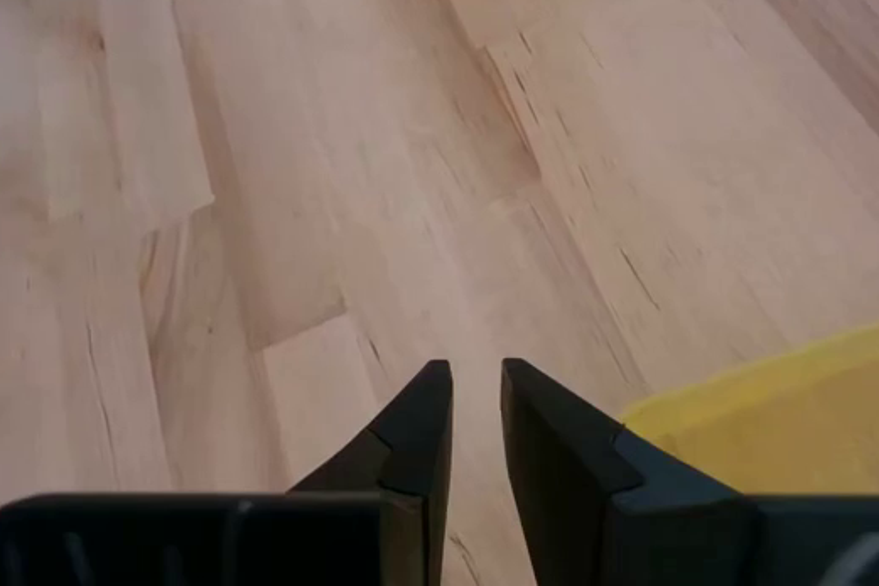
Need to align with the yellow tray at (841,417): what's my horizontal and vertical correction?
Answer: Translate 5 inches to the right and 2 inches down.
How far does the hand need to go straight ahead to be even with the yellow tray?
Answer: 2 inches forward.
